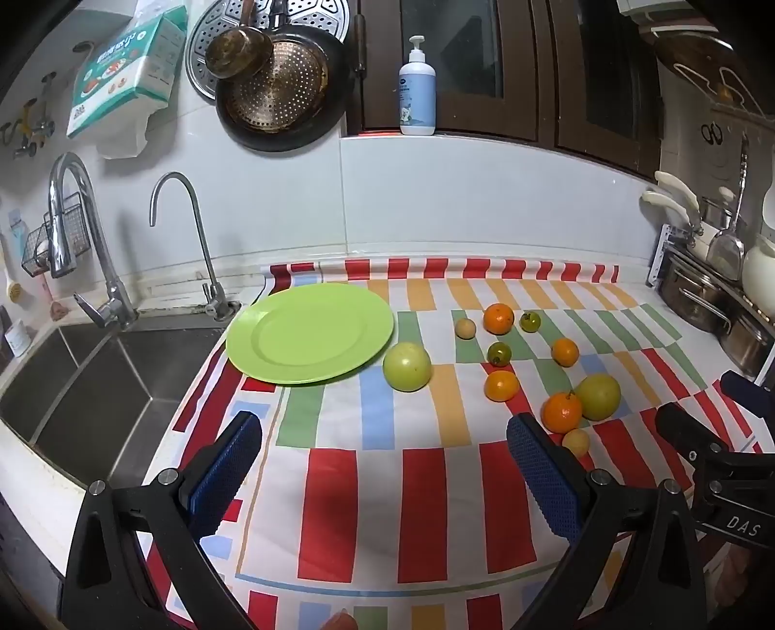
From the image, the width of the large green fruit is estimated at 48 mm.
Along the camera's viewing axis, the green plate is 380 mm out.
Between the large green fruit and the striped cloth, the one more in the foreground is the striped cloth.
